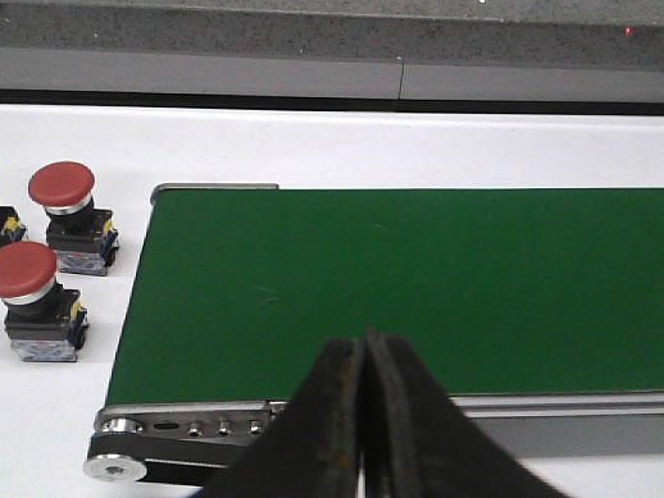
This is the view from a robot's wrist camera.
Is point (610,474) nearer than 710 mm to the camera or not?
yep

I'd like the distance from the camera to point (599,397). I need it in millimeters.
311 mm

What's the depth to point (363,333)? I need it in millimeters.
332 mm

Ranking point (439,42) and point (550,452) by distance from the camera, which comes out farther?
point (439,42)

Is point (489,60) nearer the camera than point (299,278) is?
nope

